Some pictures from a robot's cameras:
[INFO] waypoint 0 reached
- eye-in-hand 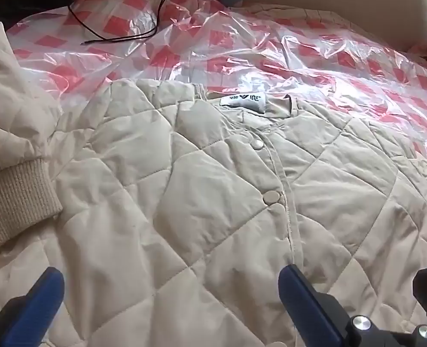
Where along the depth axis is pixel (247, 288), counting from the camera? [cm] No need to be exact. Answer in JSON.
{"value_cm": 17}
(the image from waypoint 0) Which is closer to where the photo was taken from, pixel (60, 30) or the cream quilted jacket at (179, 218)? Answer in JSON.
{"value": "cream quilted jacket at (179, 218)"}
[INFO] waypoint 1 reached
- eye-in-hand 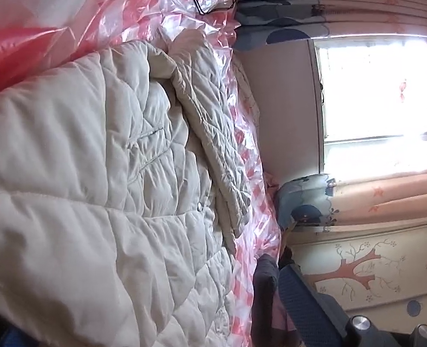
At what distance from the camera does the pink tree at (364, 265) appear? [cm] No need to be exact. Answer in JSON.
{"value_cm": 183}
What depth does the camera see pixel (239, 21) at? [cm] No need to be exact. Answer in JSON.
{"value_cm": 105}
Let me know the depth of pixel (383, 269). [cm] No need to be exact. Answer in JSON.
{"value_cm": 174}
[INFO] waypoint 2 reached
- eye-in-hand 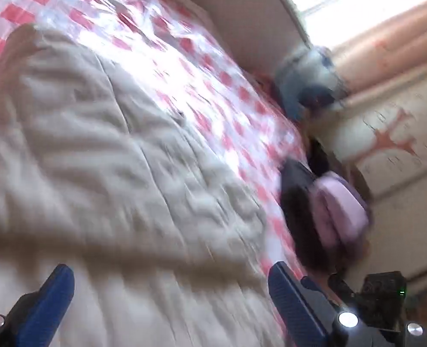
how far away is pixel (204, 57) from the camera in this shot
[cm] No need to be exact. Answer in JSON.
{"value_cm": 84}
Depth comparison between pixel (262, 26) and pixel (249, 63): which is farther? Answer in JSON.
{"value": "pixel (249, 63)"}
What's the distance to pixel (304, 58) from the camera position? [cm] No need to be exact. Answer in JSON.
{"value_cm": 132}
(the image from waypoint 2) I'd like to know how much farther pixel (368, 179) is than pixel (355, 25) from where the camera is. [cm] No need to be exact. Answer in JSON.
{"value_cm": 42}
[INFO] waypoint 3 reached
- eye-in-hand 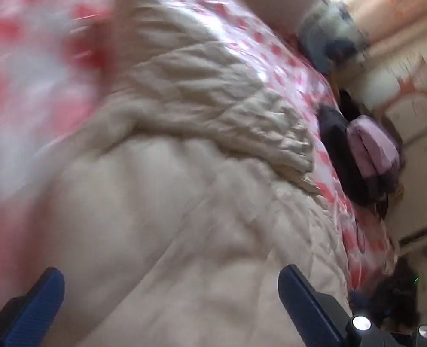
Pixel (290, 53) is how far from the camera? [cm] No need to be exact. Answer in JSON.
{"value_cm": 115}
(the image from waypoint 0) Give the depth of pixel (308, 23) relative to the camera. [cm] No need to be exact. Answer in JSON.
{"value_cm": 73}
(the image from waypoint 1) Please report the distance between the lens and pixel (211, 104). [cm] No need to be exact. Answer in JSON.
{"value_cm": 47}
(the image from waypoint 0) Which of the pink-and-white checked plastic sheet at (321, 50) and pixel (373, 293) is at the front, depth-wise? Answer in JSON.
{"value": "pixel (373, 293)"}
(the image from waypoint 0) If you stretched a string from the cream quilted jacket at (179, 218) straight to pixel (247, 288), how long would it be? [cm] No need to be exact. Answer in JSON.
{"value_cm": 8}
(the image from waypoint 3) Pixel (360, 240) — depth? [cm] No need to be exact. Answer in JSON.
{"value_cm": 76}
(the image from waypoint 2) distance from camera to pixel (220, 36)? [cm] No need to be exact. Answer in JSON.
{"value_cm": 114}
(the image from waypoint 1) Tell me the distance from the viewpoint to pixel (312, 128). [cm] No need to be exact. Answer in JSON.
{"value_cm": 148}
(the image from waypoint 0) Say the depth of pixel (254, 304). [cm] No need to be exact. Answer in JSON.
{"value_cm": 16}
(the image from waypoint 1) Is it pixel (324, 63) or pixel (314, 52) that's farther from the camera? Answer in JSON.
{"value": "pixel (324, 63)"}
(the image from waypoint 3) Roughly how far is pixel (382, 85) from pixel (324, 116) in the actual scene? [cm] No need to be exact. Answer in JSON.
{"value_cm": 114}
